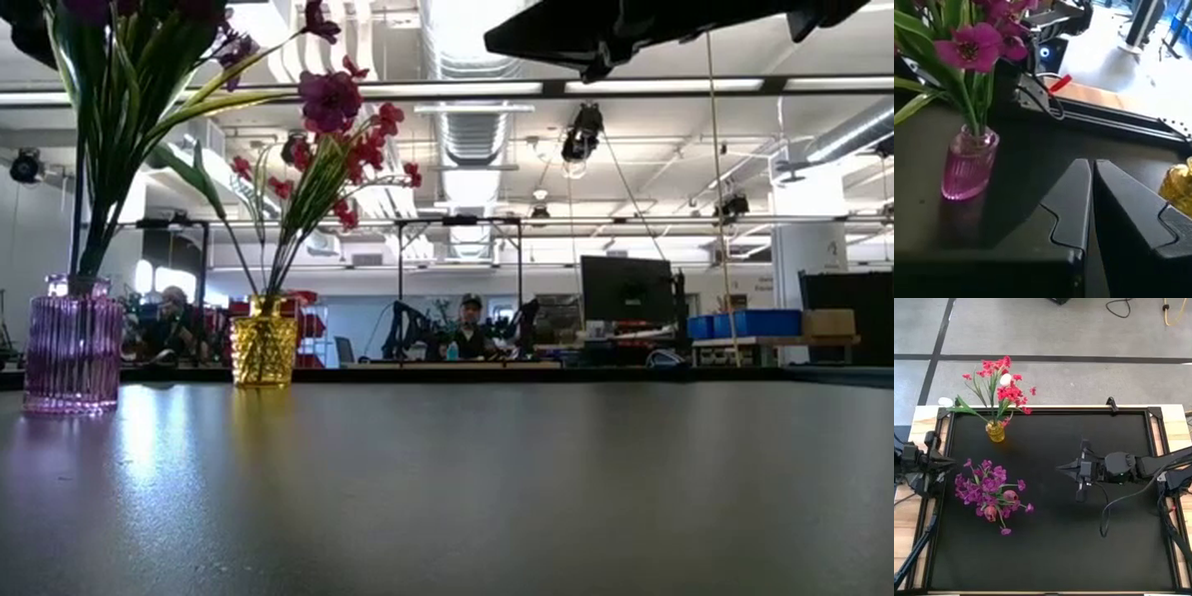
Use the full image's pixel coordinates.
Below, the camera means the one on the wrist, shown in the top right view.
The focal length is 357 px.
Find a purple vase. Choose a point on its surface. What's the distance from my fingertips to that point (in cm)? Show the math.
Where the fingertips would meet: pixel (1097, 178), depth ~ 10.9 cm
Purple vase: pixel (969, 164), depth ~ 39.1 cm
Ahead = object depth - fingertip depth = 39.1 - 10.9 = 28.2 cm
Right of the fingertips ~ -11.3 cm
Down from the fingertips ~ 3.2 cm
Distance = sqrt(ahead**2 + right**2 + down**2) = sqrt(28.2**2 + (-11.3)**2 + 3.2**2) = 30.5 cm
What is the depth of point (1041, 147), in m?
0.55
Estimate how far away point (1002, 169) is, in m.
0.48
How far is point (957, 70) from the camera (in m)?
0.29
